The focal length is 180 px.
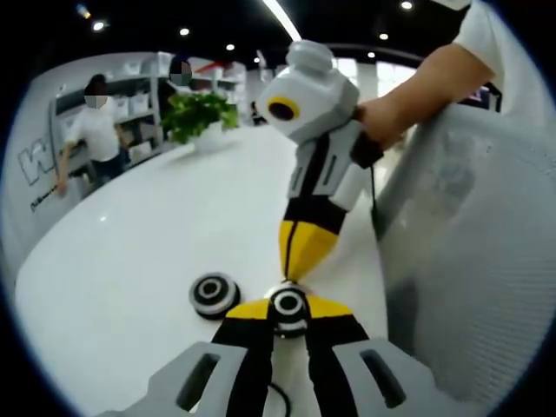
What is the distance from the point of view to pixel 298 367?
0.308 feet

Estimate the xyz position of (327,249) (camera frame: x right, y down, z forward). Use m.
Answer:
(0.032, 0.027, 0.132)

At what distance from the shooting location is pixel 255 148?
2.252ft

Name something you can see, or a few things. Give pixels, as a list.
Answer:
- rubber ring [277,293]

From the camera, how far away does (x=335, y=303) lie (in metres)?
0.094

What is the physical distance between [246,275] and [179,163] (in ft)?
2.173

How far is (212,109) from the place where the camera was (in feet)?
2.007

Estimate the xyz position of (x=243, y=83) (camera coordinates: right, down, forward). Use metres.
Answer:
(-1.023, -3.244, 3.712)

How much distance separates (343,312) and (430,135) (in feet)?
0.762

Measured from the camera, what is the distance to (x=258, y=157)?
547mm

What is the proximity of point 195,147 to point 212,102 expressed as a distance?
220 millimetres

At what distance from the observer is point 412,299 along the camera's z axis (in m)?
0.131

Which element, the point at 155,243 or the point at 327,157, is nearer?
the point at 327,157

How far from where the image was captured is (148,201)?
0.354 metres

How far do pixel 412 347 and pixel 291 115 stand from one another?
8.87 inches

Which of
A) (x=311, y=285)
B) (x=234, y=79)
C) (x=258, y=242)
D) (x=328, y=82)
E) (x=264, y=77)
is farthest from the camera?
(x=234, y=79)

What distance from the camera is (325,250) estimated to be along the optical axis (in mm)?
132

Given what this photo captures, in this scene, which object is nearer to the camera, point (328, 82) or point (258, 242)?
point (328, 82)
